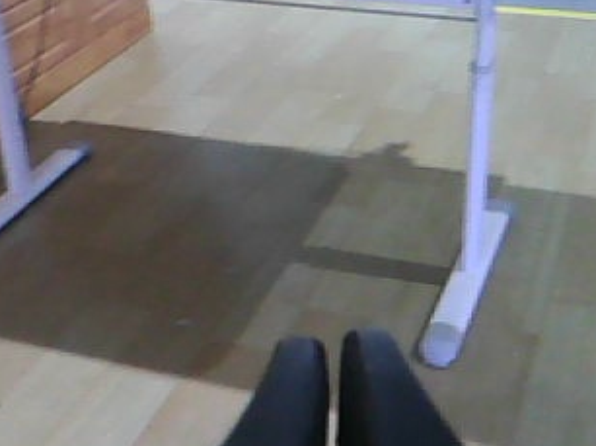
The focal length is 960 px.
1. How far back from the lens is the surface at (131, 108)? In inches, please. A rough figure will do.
96
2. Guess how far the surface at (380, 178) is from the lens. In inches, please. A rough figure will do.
82
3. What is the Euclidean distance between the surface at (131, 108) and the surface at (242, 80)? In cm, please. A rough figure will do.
31
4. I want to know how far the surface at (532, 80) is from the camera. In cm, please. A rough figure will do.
250
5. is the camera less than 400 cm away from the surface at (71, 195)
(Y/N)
Y
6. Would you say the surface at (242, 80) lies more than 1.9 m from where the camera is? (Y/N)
Y
